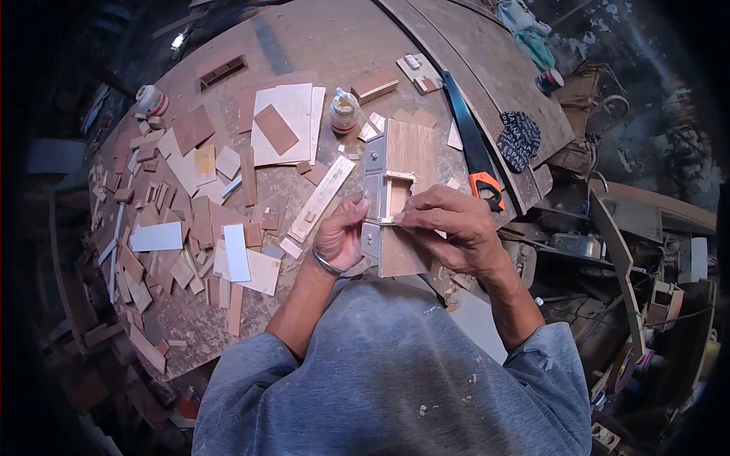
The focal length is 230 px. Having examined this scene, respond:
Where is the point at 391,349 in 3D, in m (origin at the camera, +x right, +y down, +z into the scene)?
(0.016, 0.137, 0.260)

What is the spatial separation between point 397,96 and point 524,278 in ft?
3.928

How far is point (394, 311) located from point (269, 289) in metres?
0.443

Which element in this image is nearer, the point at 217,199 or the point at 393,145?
the point at 393,145

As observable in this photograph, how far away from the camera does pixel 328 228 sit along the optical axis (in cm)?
29.3

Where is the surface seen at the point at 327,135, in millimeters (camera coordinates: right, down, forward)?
(-152, -305, 651)

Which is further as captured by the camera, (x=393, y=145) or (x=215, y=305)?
(x=215, y=305)

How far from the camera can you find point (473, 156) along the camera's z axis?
2.339ft

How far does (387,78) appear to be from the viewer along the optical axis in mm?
681

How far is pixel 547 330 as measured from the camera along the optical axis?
264 mm

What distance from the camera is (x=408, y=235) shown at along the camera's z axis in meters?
0.265

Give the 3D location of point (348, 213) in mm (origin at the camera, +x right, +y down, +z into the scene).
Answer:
(-37, -27, 290)

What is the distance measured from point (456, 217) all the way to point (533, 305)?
0.717 feet

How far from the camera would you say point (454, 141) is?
0.715 m

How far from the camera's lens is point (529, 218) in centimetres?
126.9

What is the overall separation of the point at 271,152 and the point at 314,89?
0.246m

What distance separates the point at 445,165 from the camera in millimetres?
716

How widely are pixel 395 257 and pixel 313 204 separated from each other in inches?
17.38

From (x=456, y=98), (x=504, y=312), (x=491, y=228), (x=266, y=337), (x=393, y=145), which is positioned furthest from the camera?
(x=456, y=98)

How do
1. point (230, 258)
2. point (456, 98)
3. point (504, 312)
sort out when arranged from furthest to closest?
point (456, 98), point (230, 258), point (504, 312)

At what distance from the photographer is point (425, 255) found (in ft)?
0.921

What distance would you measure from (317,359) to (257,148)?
0.608 m

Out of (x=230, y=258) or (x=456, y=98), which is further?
(x=456, y=98)
